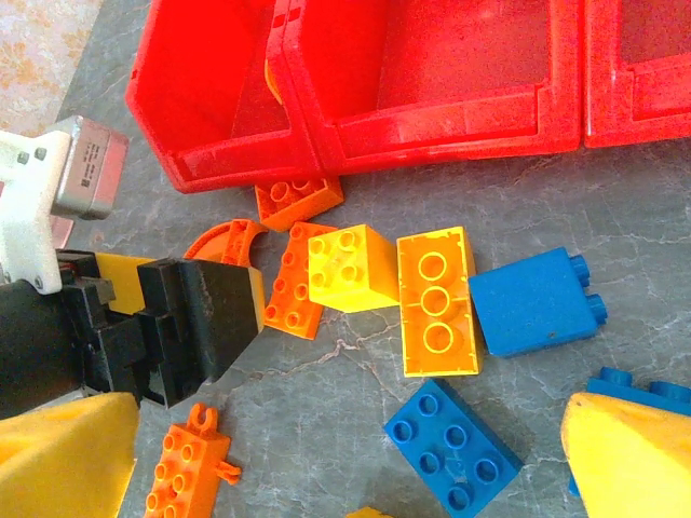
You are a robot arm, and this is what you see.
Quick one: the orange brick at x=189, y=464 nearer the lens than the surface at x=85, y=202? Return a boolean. False
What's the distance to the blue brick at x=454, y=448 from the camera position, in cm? I'd say 16.5 cm.
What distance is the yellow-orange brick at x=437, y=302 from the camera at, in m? About 0.190 m from the camera.
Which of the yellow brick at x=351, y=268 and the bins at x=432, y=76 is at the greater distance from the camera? The bins is farther.
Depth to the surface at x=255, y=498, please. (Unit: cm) Estimated at 22.8 cm.
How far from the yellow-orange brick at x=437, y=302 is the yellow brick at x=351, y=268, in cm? Approximately 4.2 cm.
